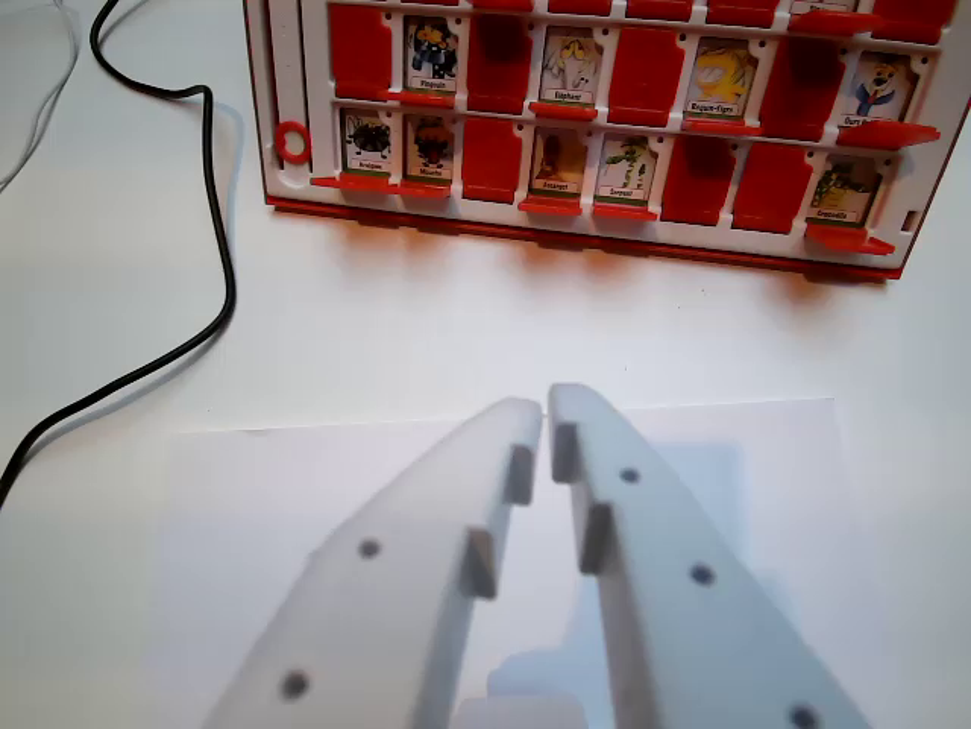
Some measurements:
[request] would the spider card @ (366, 135) be more than 57 mm across
Answer yes or no.
[reply] No
